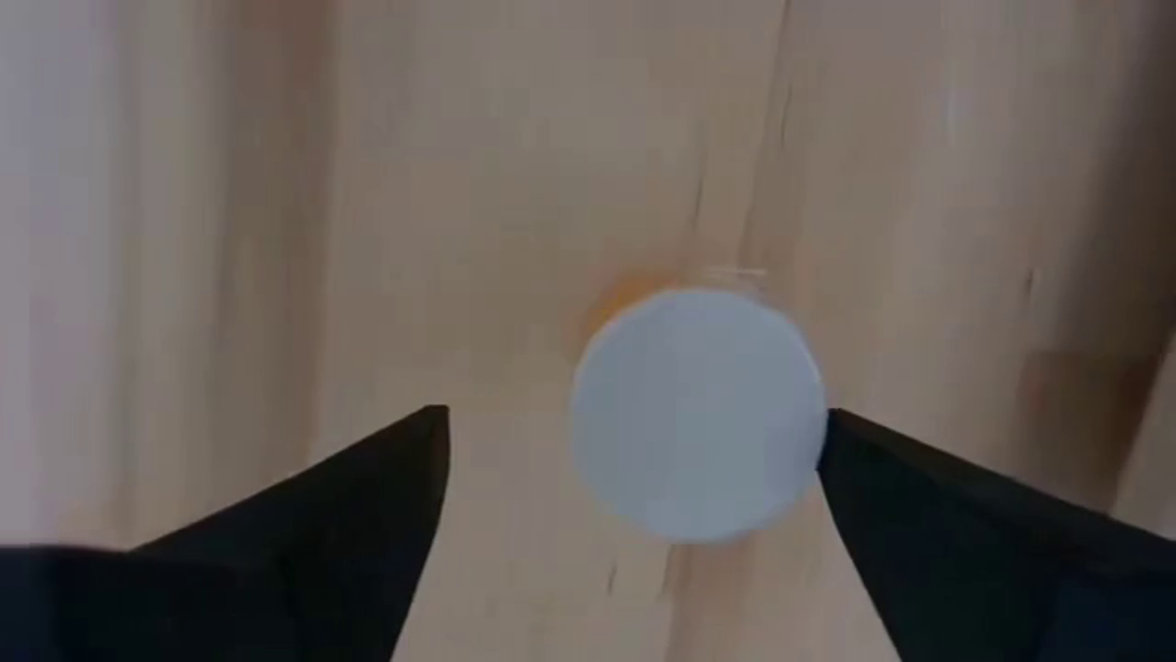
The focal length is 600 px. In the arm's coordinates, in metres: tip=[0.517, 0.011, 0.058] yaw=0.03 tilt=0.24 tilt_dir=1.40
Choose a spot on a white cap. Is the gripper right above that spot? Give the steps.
White cap: pixel (697, 409)
Where the gripper would land: (646, 440)
Offset right in the picture ≈ 0.007 m
Offset up in the picture ≈ 0.007 m
Picture right, in the arm's axes = (cos(yaw), sin(yaw)) = (cos(0.03), sin(0.03)) = (1.000, 0.030)
Picture up, in the arm's axes = (-sin(yaw), cos(yaw)) = (-0.030, 1.000)
Move = offset right × picture right + offset up × picture up = 0.007 × (1.000, 0.030) + 0.007 × (-0.030, 1.000) = (0.007, 0.007) m
Goal = tip + move = (0.517, 0.011) + (0.007, 0.007) = (0.524, 0.018) m
Length of the move = √(0.007² + 0.007²) = 0.010 m
Lined up (within 0.02 m)? 0.010 < 0.02, so yes
